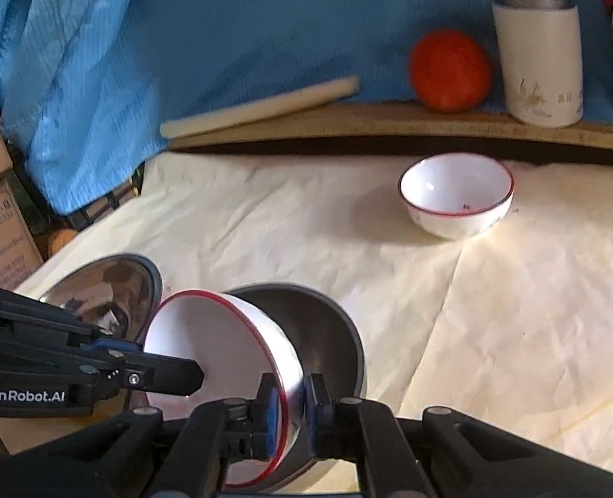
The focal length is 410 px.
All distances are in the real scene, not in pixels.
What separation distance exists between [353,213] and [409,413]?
0.196m

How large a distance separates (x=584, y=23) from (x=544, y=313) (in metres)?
0.232

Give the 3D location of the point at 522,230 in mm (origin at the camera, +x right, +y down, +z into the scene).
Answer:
(162, -17, 277)

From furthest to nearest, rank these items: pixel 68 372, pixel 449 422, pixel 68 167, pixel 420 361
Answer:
1. pixel 68 167
2. pixel 420 361
3. pixel 68 372
4. pixel 449 422

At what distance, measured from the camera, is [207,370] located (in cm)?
17.3

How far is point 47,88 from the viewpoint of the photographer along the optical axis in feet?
1.044

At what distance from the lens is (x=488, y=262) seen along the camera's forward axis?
26.2 centimetres

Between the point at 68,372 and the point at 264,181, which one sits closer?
the point at 68,372

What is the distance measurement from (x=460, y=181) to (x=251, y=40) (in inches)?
10.50

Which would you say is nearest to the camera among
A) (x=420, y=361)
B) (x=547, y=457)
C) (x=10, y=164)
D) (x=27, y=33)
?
(x=547, y=457)

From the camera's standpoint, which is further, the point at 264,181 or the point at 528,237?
the point at 264,181

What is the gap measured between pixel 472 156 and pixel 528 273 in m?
0.112

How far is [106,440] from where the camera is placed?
72mm

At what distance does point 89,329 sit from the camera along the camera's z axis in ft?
0.616

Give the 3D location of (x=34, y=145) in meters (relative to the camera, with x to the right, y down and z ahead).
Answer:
(-0.288, -0.118, 0.358)

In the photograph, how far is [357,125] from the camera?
350 mm

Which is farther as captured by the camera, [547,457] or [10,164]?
[10,164]

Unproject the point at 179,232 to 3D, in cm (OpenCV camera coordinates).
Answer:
(-13.3, -1.9, 41.7)

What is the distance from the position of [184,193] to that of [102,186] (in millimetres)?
104

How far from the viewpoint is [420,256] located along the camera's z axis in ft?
0.939

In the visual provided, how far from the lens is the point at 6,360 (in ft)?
0.376

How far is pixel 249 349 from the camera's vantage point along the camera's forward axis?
16.3 cm

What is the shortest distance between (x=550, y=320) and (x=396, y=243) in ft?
0.427
